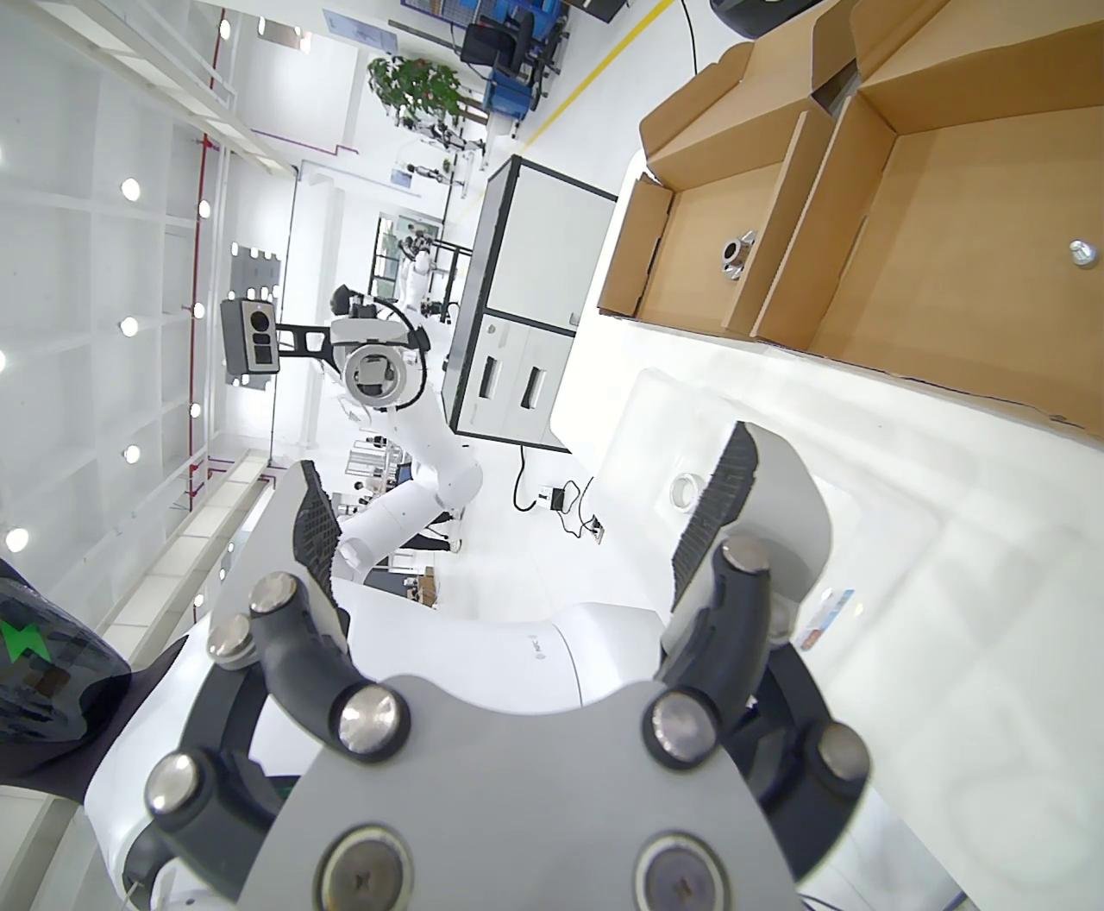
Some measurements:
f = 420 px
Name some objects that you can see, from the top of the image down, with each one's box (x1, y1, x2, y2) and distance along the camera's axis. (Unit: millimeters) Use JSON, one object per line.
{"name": "brown cardboard box", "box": [599, 0, 855, 337], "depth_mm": 465}
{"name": "green potted plant", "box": [367, 56, 461, 123], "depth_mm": 3889}
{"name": "gray metal cabinet", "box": [442, 156, 616, 449], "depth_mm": 1033}
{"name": "silver metal bolt", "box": [721, 534, 769, 573], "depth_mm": 73}
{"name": "silver metal bolt", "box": [250, 572, 298, 614], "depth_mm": 75}
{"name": "silver metal bolt", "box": [207, 613, 252, 663], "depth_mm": 71}
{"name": "silver metal bolt", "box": [337, 684, 402, 756], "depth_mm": 56}
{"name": "silver metal bolt", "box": [651, 691, 718, 763], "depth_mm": 53}
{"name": "silver metal bolt", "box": [818, 722, 871, 781], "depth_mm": 63}
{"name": "silver metal bolt", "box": [144, 752, 200, 815], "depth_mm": 57}
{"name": "silver metal bolt", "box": [319, 826, 412, 911], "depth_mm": 45}
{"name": "silver metal bolt", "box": [635, 833, 727, 911], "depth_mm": 42}

